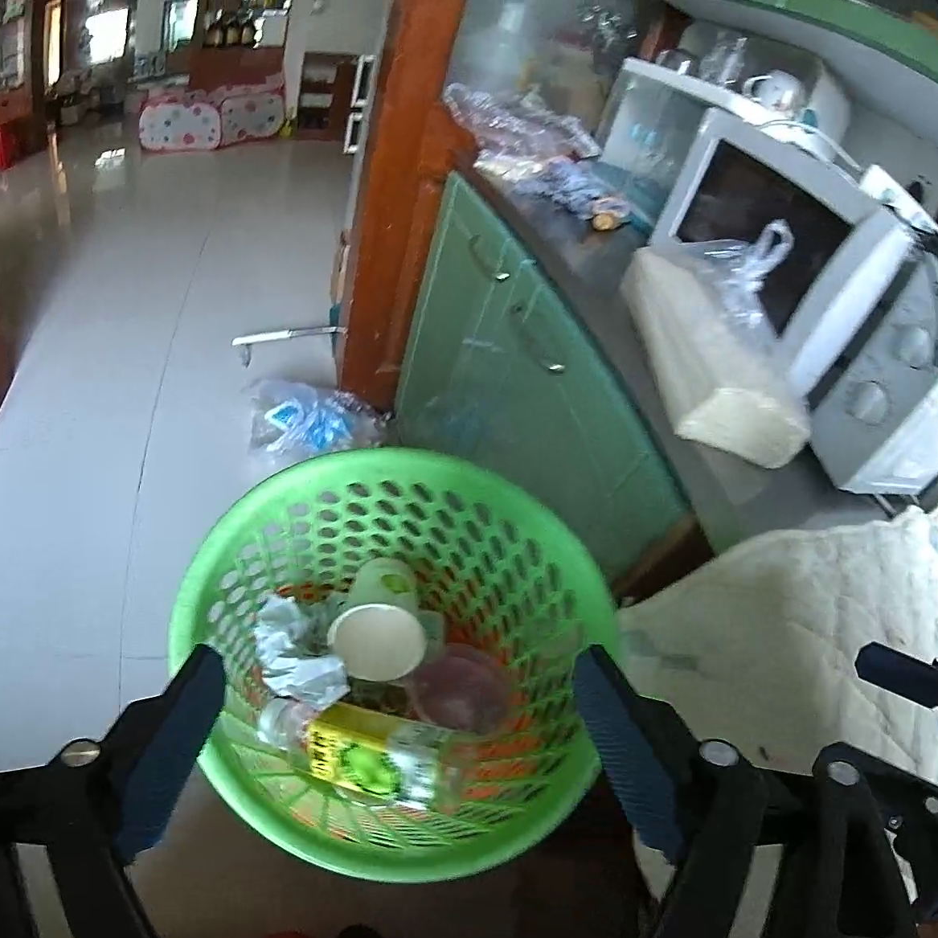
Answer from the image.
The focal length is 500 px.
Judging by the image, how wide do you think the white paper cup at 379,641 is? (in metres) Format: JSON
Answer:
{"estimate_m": 0.071}
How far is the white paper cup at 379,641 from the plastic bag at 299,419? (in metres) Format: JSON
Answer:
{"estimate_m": 0.862}
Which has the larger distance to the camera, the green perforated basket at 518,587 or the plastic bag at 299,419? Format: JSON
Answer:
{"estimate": "plastic bag"}
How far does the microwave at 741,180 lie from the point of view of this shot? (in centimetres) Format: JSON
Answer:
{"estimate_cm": 35.4}
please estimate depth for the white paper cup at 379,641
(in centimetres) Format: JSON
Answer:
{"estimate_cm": 35.2}
